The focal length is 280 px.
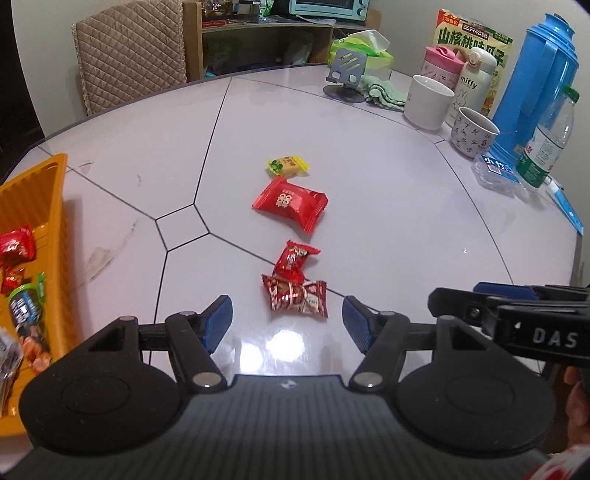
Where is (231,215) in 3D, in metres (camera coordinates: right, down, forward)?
(-0.058, -0.018, 0.275)

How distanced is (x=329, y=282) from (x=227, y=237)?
0.10m

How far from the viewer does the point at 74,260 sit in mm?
221

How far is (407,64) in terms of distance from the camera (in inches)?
41.56

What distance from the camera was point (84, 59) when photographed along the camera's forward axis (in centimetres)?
64.0

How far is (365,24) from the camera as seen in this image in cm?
107.8

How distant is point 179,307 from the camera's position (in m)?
0.21

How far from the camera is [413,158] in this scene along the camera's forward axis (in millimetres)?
377

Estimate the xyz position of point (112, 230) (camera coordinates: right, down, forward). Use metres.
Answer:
(-0.186, -0.002, 0.249)

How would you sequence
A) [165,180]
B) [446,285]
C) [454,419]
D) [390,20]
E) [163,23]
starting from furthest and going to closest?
[390,20] > [163,23] > [165,180] > [446,285] > [454,419]

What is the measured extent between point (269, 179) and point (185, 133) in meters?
0.16

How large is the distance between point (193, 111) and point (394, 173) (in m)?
0.33

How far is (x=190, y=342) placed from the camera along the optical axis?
0.255 ft

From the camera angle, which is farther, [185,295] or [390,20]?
[390,20]

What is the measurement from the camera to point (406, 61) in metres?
1.05

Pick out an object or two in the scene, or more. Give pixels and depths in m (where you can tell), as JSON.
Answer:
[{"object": "orange tray", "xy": [52, 185]}, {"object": "yellow candy", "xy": [288, 165], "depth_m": 0.310}, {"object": "phone stand", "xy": [345, 72], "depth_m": 0.444}, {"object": "water bottle", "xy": [548, 144]}, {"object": "patterned red pack", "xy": [297, 297], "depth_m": 0.207}, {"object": "blue flask", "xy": [535, 85]}]

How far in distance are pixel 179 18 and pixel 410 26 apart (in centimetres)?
101.1

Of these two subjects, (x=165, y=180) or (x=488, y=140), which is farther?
(x=488, y=140)
